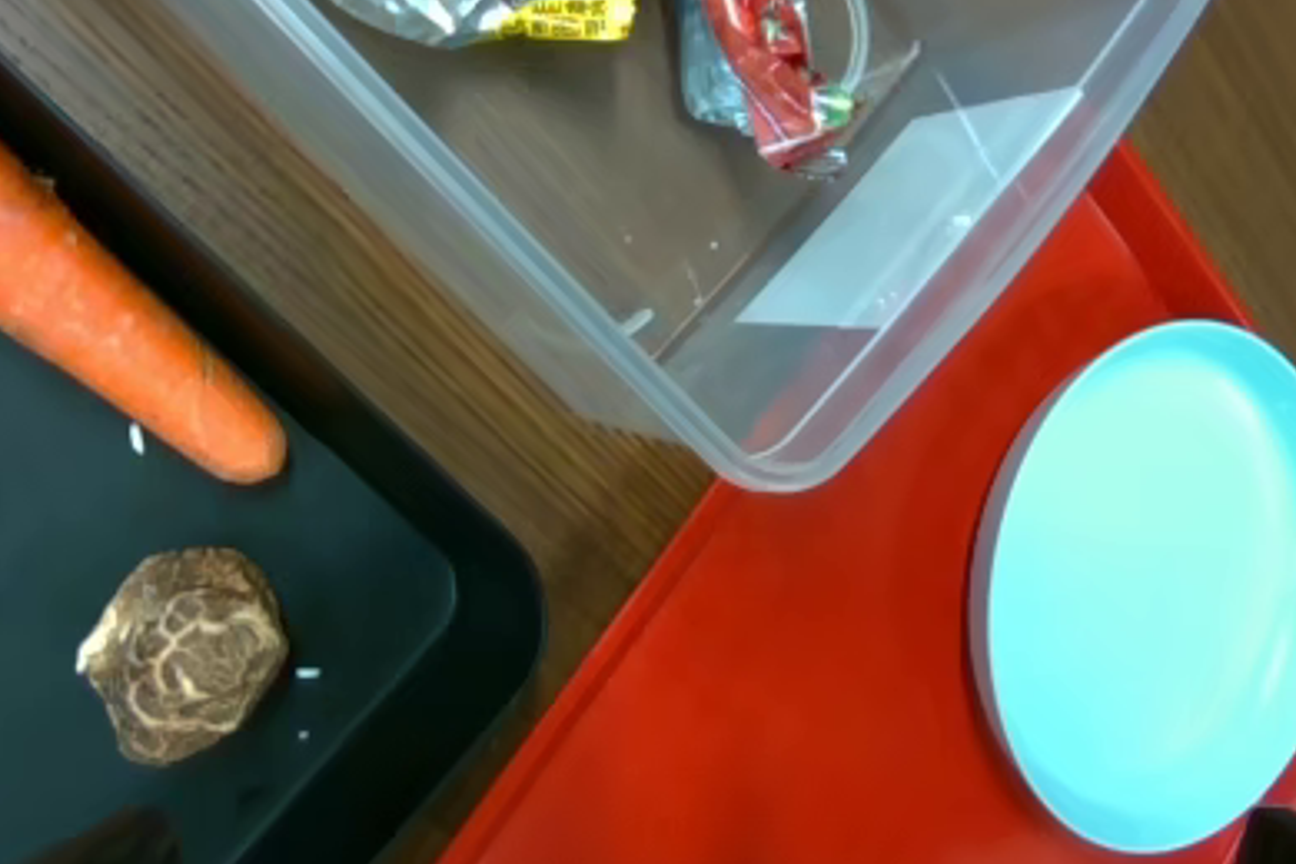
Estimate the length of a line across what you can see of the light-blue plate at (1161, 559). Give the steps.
Real span ≈ 18.4 cm
Edge pixels: (1161, 327), (1161, 849)
Span in pixels = 849 − 327 = 522 px
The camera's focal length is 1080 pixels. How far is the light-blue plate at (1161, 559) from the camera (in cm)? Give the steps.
Depth = focal length × real span / span in pixels = 1080 × 18.4 / 522 = 38.1 cm
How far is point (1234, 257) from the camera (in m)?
0.407
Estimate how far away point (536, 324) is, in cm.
27.1
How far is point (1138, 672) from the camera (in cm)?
39.1
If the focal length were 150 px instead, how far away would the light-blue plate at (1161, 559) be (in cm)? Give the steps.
Depth = focal length × real span / span in pixels = 150 × 18.4 / 522 = 5.3 cm
